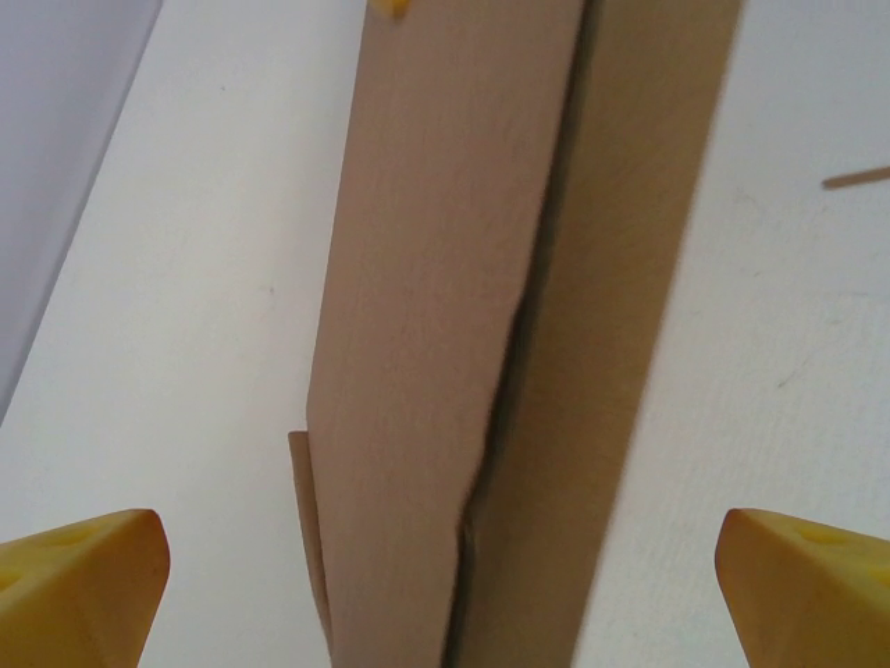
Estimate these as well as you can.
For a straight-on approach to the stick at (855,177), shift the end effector 156 millimeters right and 34 millimeters up.
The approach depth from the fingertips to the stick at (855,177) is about 147 millimeters.
